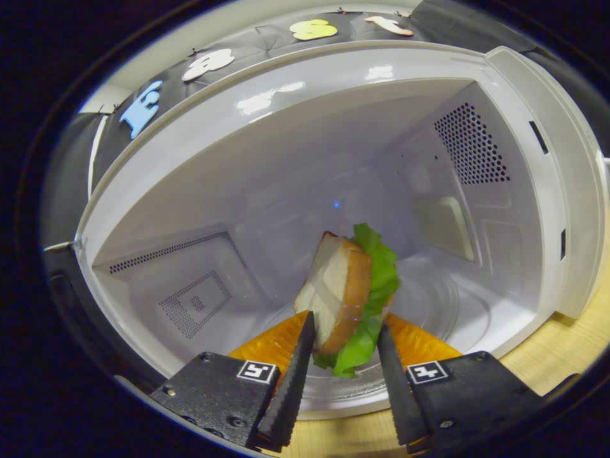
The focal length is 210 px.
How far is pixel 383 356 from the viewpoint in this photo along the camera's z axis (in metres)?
0.08

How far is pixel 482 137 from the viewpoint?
0.228 ft

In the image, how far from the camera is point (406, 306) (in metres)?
0.18

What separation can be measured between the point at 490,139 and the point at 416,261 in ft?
0.69

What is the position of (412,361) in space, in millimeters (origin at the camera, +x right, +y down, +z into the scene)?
(45, 69, 63)

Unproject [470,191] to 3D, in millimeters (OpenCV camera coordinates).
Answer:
(115, -32, 106)

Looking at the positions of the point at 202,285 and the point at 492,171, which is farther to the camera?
the point at 202,285

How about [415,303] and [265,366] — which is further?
[415,303]

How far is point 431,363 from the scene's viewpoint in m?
0.05

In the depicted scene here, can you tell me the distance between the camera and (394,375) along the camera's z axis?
5.7 cm

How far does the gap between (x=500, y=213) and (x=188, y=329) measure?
29.0 cm

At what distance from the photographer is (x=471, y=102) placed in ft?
0.20

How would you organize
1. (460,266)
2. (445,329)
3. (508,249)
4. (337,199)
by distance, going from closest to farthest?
(508,249) < (445,329) < (460,266) < (337,199)

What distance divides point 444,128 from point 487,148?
0.04m

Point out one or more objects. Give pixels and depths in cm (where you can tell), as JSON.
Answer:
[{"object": "sandwich", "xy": [344, 292], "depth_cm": 10.5}, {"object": "glass turntable", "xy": [439, 305]}]

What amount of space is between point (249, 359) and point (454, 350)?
0.10 metres

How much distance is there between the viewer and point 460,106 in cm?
7.1

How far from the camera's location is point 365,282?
0.10 m
